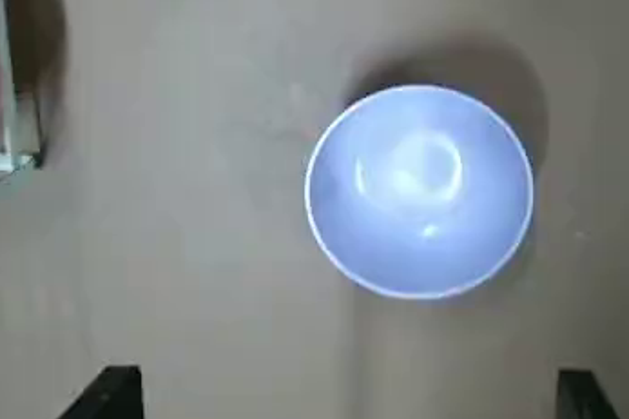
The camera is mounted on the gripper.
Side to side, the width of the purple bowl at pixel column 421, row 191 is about 13.8 cm.
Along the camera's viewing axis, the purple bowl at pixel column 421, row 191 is 46.7 cm out.
